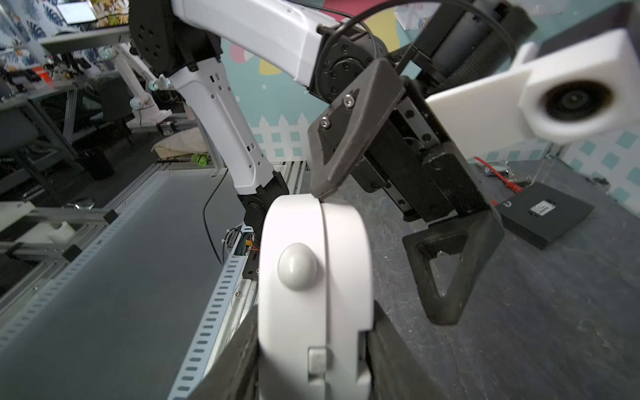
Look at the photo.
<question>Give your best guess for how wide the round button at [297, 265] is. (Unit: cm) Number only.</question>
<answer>1.3</answer>
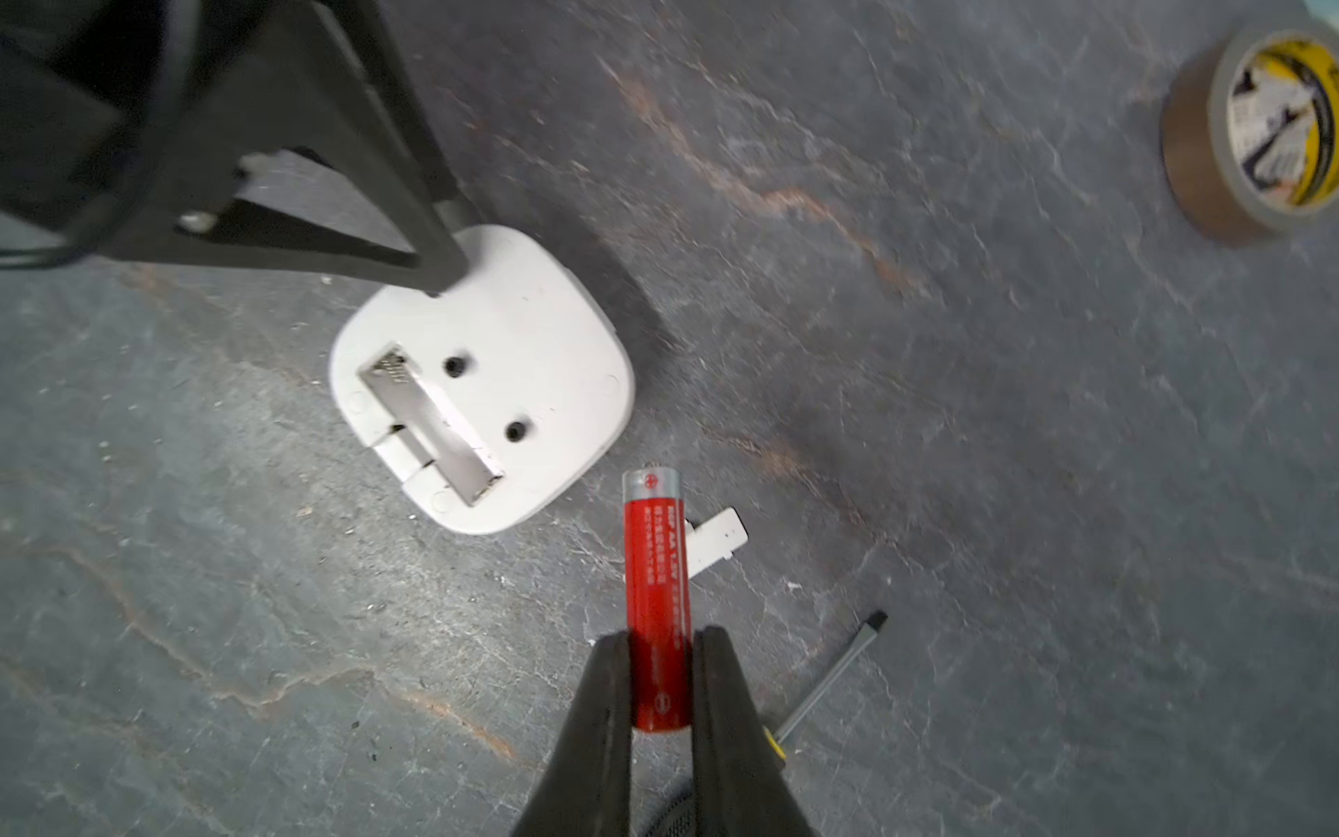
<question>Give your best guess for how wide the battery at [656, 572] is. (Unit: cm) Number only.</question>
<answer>1.2</answer>
